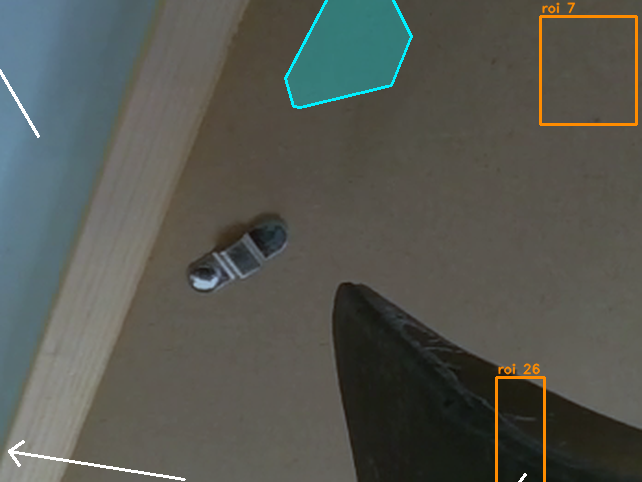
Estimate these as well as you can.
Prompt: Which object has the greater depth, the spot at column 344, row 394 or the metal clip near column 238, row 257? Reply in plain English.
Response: The metal clip near column 238, row 257 is deeper.

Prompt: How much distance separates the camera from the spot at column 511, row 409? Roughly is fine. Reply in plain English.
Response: It's about 9 centimeters away.

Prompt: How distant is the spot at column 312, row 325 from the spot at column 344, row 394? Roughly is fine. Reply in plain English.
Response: Around 4 centimeters.

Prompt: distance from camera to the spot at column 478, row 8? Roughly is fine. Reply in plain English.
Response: Approximately 16 centimeters.

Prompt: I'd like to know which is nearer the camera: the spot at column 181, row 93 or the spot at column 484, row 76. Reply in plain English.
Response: It's the spot at column 181, row 93.

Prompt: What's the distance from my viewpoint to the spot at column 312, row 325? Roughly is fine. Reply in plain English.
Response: About 18 centimeters.

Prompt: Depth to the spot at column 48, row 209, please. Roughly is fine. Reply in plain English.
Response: Around 17 centimeters.

